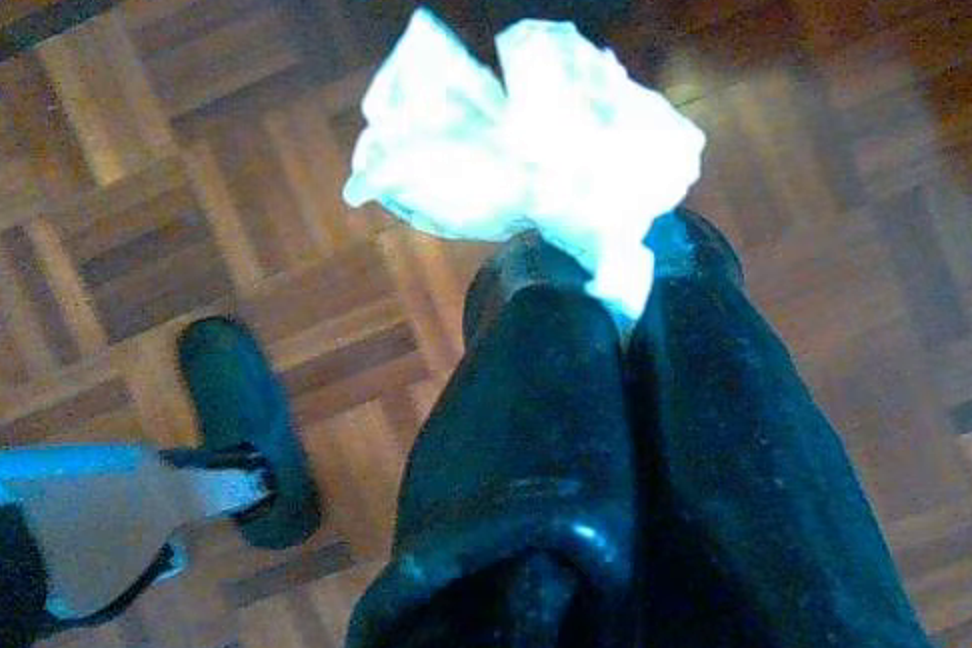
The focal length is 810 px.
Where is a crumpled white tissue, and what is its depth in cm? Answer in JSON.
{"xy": [533, 155], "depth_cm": 7.7}
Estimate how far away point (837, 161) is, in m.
0.622
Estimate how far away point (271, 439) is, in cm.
63.7
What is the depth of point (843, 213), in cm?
62.3
